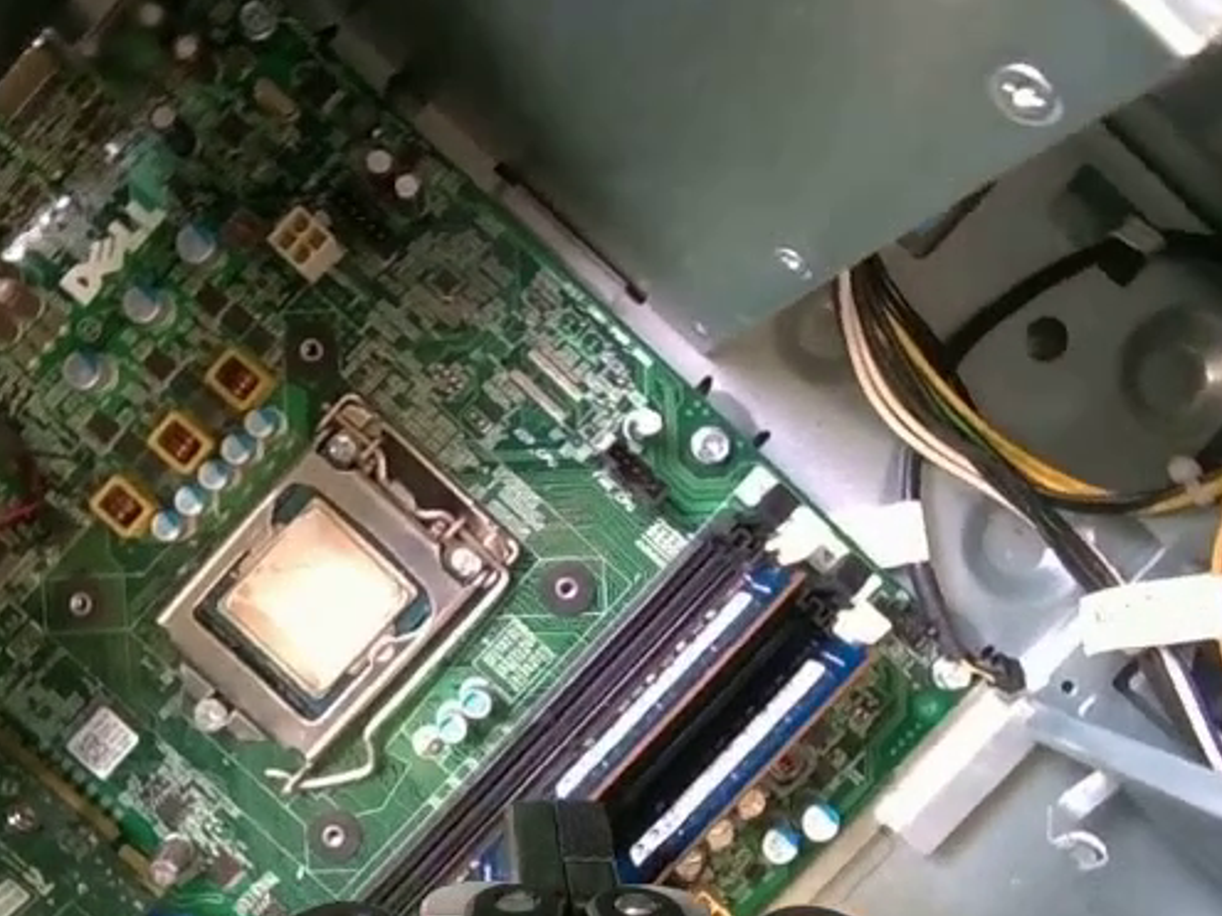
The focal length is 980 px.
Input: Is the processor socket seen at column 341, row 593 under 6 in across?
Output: Yes
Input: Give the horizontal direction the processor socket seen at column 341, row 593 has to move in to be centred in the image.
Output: right
